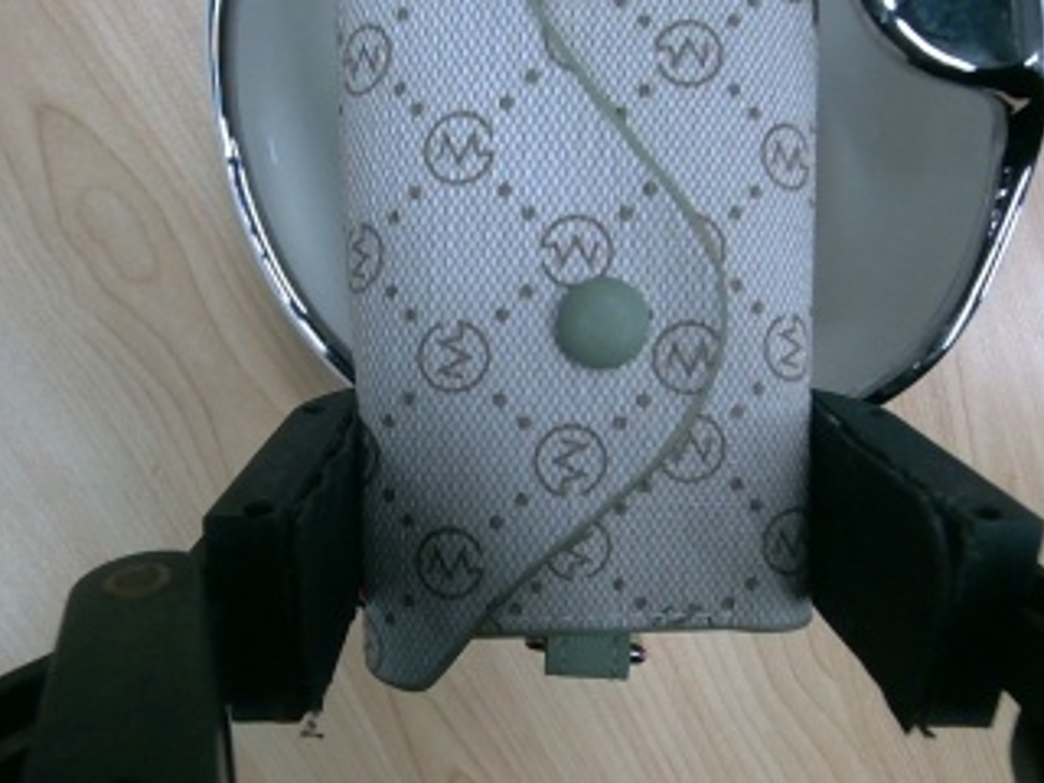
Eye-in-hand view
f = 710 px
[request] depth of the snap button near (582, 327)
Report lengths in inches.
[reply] 3.1
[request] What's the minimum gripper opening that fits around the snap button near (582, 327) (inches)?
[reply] 0.4
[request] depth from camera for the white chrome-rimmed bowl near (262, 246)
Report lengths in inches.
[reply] 4.6
